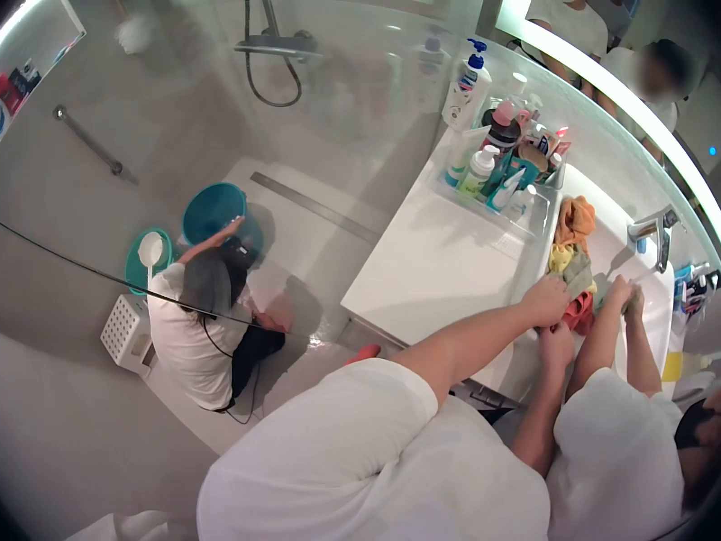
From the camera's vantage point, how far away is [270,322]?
3.134ft

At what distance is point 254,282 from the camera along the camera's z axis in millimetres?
1404

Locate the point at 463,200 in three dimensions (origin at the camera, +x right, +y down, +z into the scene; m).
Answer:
(0.219, -0.147, 0.549)

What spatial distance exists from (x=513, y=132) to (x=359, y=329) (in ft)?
3.378

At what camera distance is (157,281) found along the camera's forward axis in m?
0.701

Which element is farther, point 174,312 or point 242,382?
point 242,382

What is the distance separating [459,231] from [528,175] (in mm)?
199

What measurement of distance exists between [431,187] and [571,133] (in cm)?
41.7

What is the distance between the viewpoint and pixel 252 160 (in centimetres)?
160.2

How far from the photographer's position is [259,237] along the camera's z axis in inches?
57.05

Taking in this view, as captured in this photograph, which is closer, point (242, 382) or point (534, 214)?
point (534, 214)

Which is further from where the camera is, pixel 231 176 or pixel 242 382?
pixel 231 176

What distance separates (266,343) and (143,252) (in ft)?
2.770

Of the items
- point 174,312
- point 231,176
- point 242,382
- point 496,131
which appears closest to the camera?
point 496,131

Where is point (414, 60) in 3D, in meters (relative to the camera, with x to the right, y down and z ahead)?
(0.132, -0.496, 0.511)

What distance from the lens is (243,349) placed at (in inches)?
36.01

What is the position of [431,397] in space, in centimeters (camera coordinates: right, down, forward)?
(6.5, 11.7, 23.0)

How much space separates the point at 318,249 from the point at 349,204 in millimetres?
308

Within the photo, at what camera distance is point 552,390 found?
342mm

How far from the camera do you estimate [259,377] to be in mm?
1199

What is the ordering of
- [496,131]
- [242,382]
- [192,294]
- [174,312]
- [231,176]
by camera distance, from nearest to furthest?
[496,131], [192,294], [174,312], [242,382], [231,176]

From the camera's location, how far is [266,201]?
152.7 centimetres

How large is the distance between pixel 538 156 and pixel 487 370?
490mm
